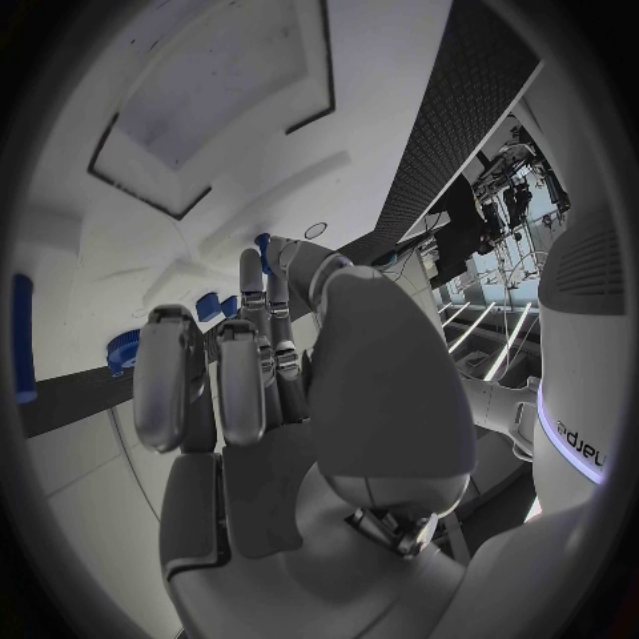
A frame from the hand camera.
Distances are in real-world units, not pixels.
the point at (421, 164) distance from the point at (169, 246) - 0.214 metres
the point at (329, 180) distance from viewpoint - 0.105 metres
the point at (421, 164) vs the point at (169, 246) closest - The point at (169, 246)
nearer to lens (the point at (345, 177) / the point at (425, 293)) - The point at (345, 177)
